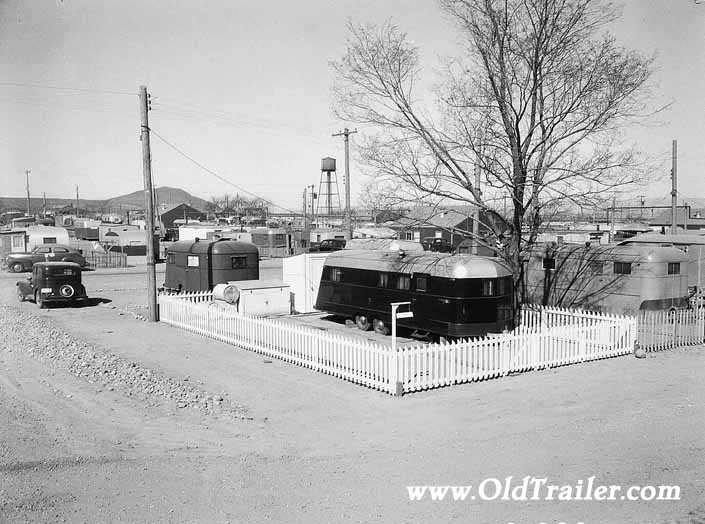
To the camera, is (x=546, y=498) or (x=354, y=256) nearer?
(x=546, y=498)

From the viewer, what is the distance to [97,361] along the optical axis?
43.1 ft

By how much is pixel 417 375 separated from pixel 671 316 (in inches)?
314

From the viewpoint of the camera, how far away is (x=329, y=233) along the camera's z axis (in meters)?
51.0

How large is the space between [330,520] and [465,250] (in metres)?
34.6

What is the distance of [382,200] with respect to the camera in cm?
1672

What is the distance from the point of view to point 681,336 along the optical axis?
1570 centimetres

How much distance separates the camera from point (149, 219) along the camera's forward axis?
19188 mm

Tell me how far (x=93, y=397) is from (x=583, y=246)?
15.5 m

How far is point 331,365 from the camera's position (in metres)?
12.4

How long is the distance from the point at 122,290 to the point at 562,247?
60.6 ft

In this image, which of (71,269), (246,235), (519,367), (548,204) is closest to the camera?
(519,367)

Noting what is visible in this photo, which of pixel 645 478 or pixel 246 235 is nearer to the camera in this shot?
pixel 645 478

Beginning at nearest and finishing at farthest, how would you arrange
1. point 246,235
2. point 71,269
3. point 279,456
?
point 279,456 → point 71,269 → point 246,235

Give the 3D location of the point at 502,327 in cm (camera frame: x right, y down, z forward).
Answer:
(340, 148, 1451)

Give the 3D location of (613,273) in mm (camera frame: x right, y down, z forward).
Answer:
(7771, 342, 19062)

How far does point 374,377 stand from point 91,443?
490 centimetres

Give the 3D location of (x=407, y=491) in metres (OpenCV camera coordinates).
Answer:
(0.59, 2.46, 6.86)

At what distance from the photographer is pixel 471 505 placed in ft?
21.5

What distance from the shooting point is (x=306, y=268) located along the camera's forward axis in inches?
840

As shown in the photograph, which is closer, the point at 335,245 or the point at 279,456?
the point at 279,456

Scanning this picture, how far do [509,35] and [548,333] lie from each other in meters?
8.00

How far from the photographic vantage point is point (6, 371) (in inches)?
482
